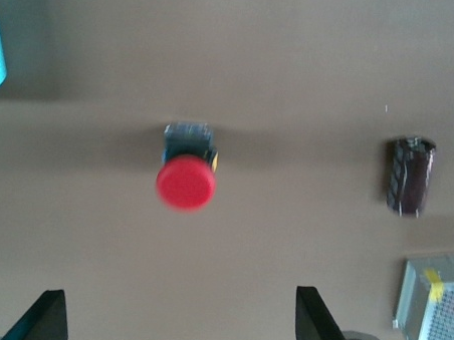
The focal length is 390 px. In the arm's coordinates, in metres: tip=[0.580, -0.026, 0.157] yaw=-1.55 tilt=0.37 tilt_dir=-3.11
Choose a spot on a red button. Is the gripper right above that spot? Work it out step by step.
Red button: pixel (186, 182)
Spot straight below the gripper: (190, 177)
Error right in the picture: about -0.003 m
Error up in the picture: about -0.003 m
Picture right, in the arm's axes = (cos(yaw), sin(yaw)) = (cos(-1.55), sin(-1.55)) = (0.021, -1.000)
Picture up, in the arm's axes = (-sin(yaw), cos(yaw)) = (1.000, 0.021)
Move = error right * picture right + error up * picture up = -0.003 * (0.021, -1.000) + (-0.003) * (1.000, 0.021) = (-0.003, 0.003) m
Goal = tip + move = (0.580, -0.026) + (-0.003, 0.003) = (0.577, -0.023) m
Distance to move = sqrt((-0.003)^2 + 0.003^2) = 0.004 m
Lined up (within 0.02 m)? 0.004 < 0.02, so yes
